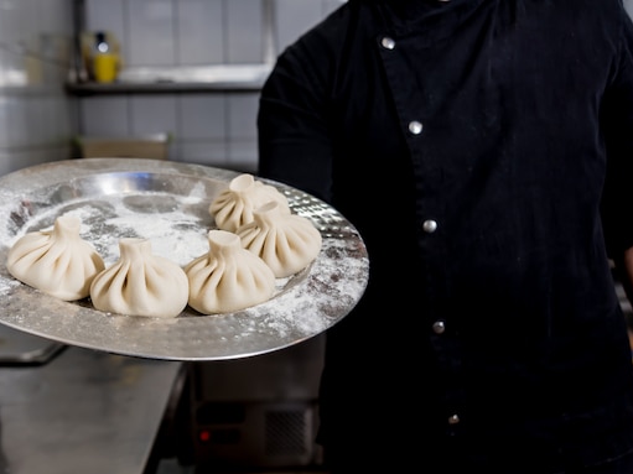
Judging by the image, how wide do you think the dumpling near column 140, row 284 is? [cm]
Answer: It measures about 8.1 cm.
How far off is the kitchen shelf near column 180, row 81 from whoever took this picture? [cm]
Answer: 281.9 cm.
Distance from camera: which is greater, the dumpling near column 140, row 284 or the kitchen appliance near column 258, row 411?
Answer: The farther one is the kitchen appliance.
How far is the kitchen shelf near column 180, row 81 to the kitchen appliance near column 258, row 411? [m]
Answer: It's about 1.025 m.
